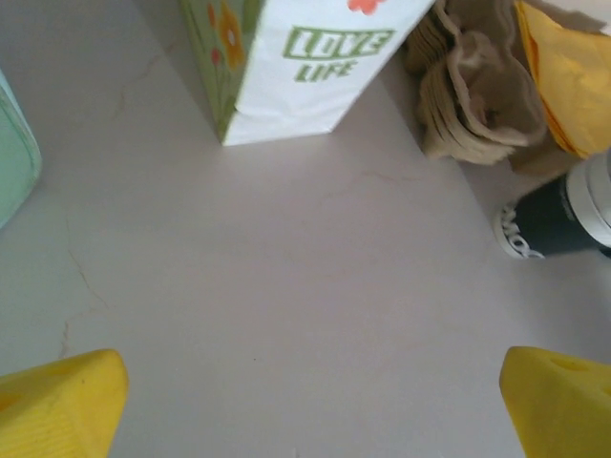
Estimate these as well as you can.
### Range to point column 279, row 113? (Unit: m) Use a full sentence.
Point column 279, row 113 sits 0.293 m from the camera.

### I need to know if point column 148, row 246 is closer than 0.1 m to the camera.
no

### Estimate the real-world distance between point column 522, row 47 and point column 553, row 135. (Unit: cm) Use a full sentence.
The distance of point column 522, row 47 from point column 553, row 135 is about 12.2 cm.

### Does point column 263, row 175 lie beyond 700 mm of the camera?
no

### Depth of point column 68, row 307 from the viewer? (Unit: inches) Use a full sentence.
The z-distance from the camera to point column 68, row 307 is 9.7 in.

